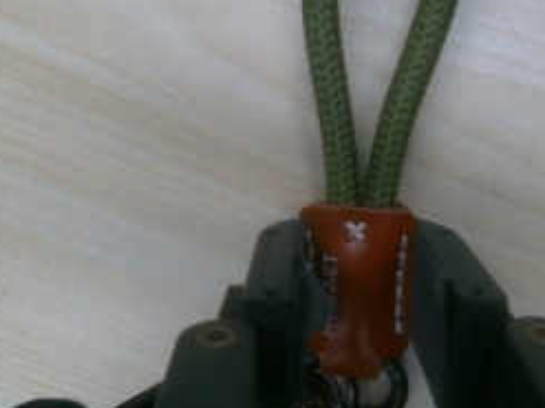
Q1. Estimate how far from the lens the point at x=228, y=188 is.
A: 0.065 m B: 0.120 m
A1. B

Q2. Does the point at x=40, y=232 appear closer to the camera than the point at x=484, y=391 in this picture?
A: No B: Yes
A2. A

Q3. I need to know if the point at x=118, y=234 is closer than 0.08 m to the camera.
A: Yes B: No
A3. B

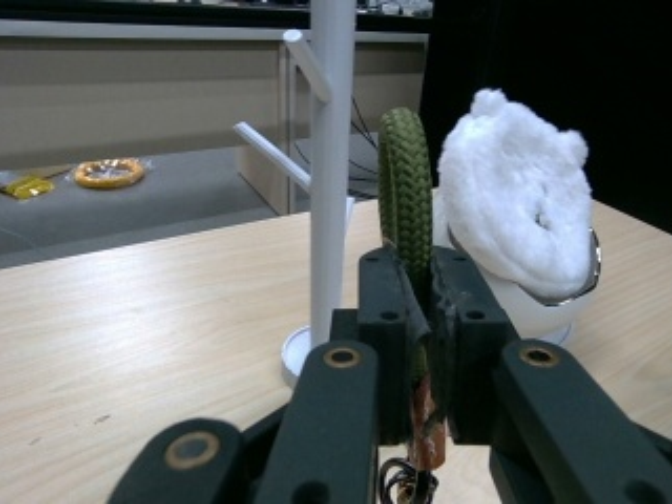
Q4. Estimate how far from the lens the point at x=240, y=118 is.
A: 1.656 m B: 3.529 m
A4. A

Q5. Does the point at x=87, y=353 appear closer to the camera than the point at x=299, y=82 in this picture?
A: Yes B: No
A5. A

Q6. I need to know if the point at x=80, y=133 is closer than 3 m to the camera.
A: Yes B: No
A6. A

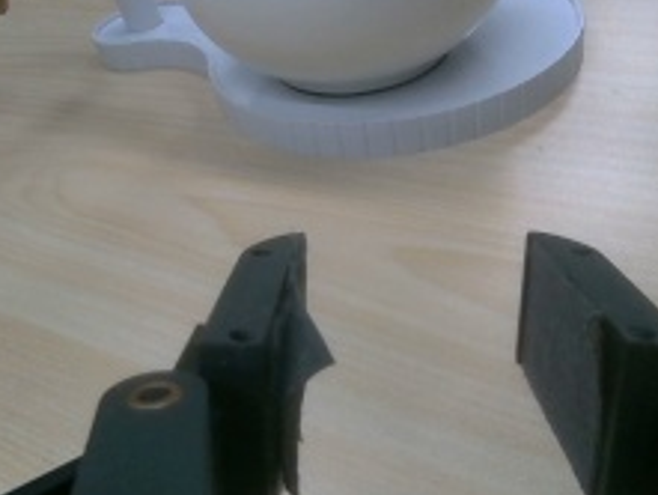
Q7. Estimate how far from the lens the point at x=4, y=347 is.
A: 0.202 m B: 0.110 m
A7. A

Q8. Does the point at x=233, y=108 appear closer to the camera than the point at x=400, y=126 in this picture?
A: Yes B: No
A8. B

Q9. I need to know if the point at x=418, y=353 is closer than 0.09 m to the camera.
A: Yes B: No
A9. B

